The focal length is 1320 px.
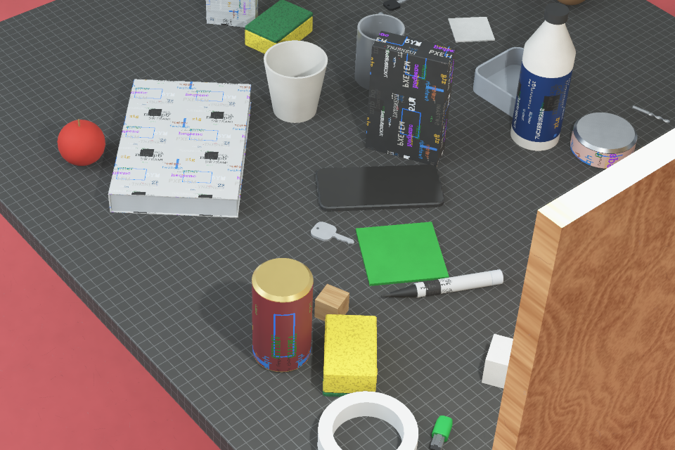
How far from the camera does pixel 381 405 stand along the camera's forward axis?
56.06 inches

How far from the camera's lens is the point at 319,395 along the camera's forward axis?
1460 mm

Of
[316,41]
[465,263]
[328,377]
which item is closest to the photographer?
[328,377]

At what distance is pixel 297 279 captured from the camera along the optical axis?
1419mm

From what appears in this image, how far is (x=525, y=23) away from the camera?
1998mm

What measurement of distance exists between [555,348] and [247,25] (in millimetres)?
1119

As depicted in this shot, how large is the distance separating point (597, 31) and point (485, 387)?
73.2 cm

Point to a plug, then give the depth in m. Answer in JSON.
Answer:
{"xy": [441, 432], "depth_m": 1.413}

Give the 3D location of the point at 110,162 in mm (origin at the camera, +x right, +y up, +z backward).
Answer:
(-296, 82, -1732)

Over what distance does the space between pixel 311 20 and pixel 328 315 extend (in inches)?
23.79

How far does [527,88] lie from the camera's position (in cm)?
172.3

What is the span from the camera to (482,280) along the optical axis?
157.8 centimetres

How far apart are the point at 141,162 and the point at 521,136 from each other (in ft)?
1.657

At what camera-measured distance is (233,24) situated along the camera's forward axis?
1961 millimetres

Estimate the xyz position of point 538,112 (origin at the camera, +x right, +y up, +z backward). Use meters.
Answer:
(0.264, 0.148, -1.736)

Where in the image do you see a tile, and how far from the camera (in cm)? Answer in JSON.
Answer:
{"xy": [471, 29], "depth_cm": 197.7}

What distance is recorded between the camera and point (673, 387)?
3.601 ft

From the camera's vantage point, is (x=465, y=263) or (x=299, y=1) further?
(x=299, y=1)

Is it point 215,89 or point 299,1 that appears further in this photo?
point 299,1
